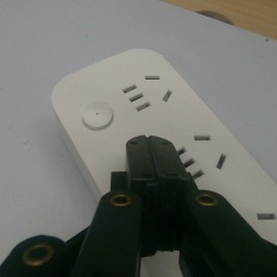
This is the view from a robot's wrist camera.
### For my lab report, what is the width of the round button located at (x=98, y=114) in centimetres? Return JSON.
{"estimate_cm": 1.4}

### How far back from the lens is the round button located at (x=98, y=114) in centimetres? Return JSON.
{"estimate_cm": 12.2}

